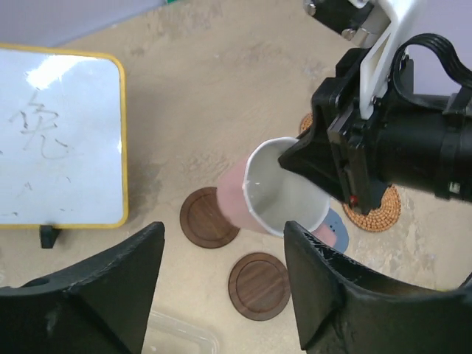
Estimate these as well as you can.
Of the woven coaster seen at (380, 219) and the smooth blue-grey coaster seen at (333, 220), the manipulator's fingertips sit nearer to the smooth blue-grey coaster.
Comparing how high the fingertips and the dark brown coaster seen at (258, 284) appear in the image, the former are higher.
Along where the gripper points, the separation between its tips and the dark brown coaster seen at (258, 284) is 0.080 metres.
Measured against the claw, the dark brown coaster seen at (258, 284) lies right.
